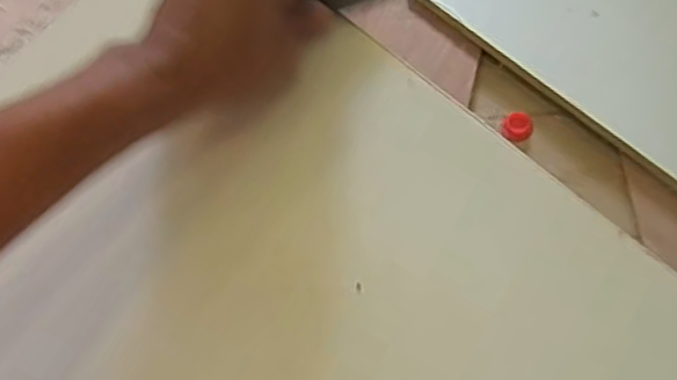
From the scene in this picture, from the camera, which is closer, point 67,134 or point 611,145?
point 67,134

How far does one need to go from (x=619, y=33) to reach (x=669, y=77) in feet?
0.319

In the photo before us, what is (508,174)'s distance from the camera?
1.255 ft

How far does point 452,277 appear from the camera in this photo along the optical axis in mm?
377

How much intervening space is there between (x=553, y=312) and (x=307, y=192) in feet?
0.499

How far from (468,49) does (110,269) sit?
746 millimetres

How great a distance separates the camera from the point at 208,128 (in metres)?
0.456

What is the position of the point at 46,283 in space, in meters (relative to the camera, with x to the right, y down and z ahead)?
(-0.179, 0.057, 0.435)

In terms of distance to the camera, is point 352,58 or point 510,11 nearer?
point 352,58

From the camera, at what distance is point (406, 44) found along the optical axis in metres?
1.030

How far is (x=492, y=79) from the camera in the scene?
1.021 metres

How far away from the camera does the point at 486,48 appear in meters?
1.047

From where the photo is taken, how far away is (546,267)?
362mm

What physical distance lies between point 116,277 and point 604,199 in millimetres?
686

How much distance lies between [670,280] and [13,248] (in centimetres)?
38.0

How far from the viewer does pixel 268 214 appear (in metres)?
0.418

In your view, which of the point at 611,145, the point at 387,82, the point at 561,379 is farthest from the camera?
the point at 611,145

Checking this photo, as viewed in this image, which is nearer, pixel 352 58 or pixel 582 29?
pixel 352 58

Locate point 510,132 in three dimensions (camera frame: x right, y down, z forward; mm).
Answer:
(237, -79, 976)

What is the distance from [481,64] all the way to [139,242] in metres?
0.720

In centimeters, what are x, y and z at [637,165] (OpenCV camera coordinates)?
(39.1, -3.3, 92.8)

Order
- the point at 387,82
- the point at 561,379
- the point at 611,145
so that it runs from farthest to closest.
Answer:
the point at 611,145
the point at 387,82
the point at 561,379

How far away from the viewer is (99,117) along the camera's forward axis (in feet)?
1.168
